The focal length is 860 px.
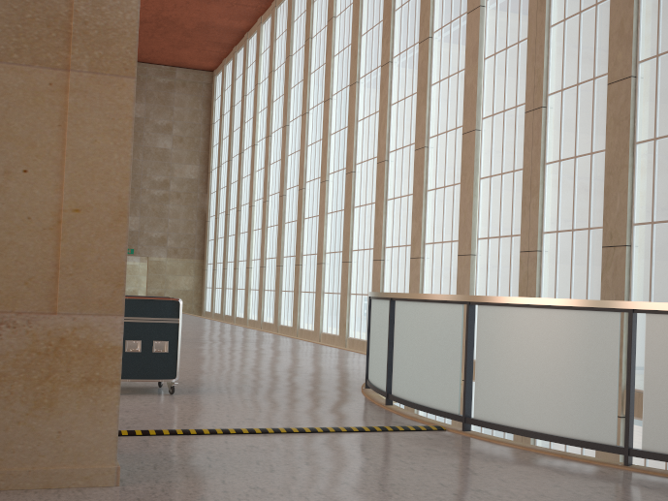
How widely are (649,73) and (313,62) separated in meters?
23.9

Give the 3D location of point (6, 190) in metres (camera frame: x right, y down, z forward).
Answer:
(-2.71, -0.50, 7.18)

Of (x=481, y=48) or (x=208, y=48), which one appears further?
(x=208, y=48)

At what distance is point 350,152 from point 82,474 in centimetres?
2717

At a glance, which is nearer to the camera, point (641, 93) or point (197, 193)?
point (641, 93)

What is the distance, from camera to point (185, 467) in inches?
323

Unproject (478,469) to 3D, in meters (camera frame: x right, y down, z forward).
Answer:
(1.46, 2.22, 8.63)

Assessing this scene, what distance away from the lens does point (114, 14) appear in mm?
7484

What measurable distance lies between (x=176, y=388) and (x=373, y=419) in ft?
13.8

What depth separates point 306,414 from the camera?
12072 millimetres

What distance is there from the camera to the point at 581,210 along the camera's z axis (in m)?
19.3

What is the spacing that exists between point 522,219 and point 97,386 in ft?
51.3

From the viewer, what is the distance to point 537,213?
20.7 meters

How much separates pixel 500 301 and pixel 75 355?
528cm

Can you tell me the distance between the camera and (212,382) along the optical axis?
1569cm

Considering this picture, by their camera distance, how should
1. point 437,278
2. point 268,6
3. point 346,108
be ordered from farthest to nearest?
point 268,6
point 346,108
point 437,278

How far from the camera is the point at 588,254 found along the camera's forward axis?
18.8 metres

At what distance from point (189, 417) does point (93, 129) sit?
5.14 metres

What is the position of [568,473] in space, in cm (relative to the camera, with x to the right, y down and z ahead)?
(238, 226, 861)

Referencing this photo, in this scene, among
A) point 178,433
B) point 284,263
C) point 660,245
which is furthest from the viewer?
point 284,263

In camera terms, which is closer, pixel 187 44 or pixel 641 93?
pixel 641 93

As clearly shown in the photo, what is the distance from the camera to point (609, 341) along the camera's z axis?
30.4ft

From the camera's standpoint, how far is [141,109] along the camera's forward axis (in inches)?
2395
